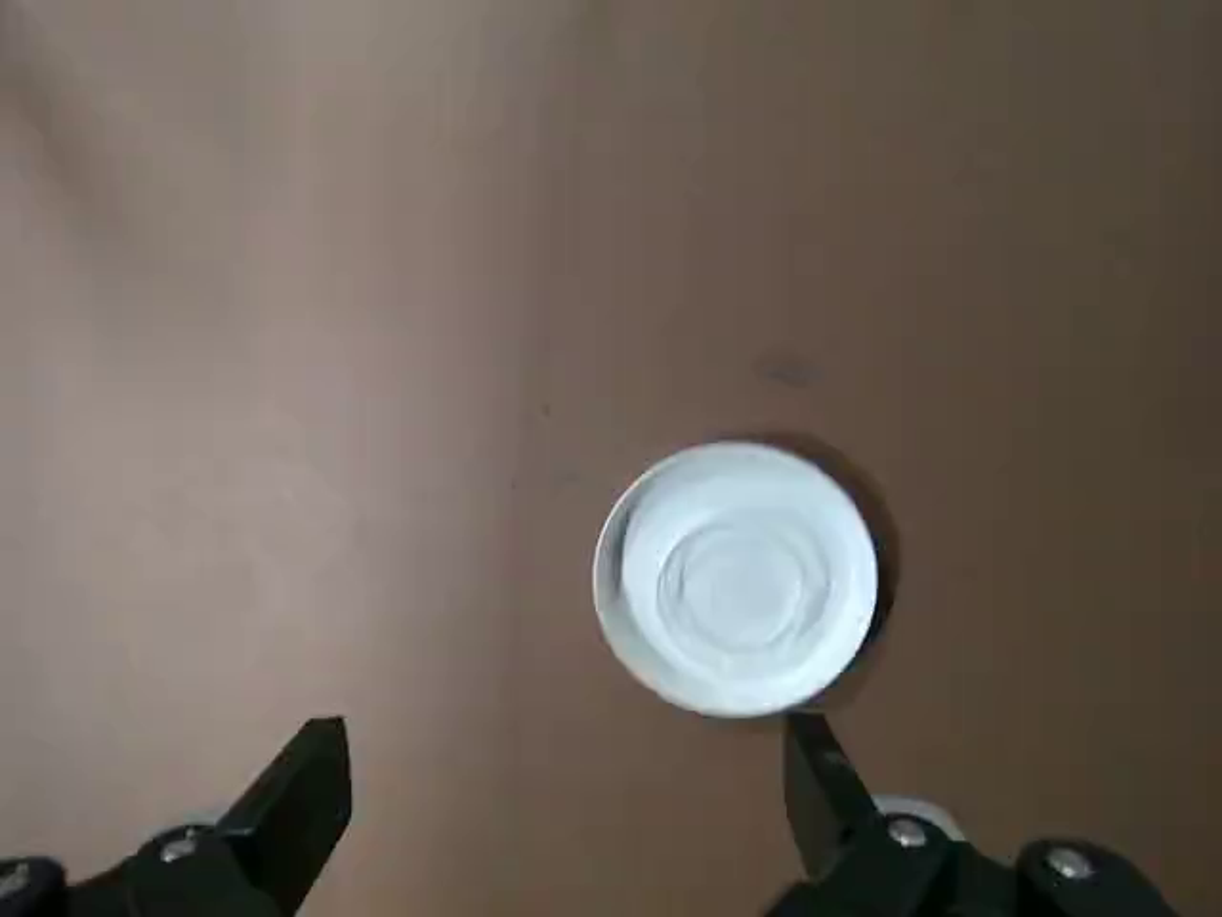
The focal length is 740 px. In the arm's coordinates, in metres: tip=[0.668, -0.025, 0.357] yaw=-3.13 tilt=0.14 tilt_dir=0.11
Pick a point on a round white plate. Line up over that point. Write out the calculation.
Round white plate: pixel (736, 564)
Where the gripper would land: (672, 477)
Error right in the picture ≈ 0.042 m
Error up in the picture ≈ -0.059 m
Picture right, in the arm's axes = (cos(yaw), sin(yaw)) = (cos(-3.13), sin(-3.13)) = (-1.000, -0.012)
Picture up, in the arm's axes = (-sin(yaw), cos(yaw)) = (0.012, -1.000)
Move = error right · picture right + error up · picture up = 0.042 · (-1.000, -0.012) + (-0.059) · (0.012, -1.000) = (-0.043, 0.058) m
New position = tip + move = (0.668, -0.025) + (-0.043, 0.058) = (0.625, 0.033) m
Distance to move = √((-0.043)² + 0.058²) = 0.072 m
Lined up to begin with (within 0.02 m)? 0.072 ≥ 0.02, so no
